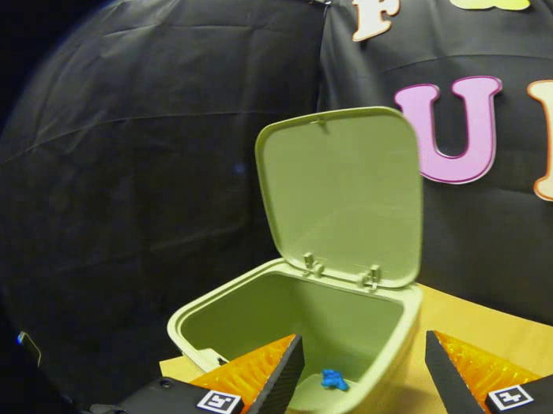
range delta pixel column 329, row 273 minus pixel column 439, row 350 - 186 mm.
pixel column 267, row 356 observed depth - 115 mm.
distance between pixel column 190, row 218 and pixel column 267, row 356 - 720 mm.
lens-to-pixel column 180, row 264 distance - 778 mm.
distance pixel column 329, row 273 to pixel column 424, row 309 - 401 mm.
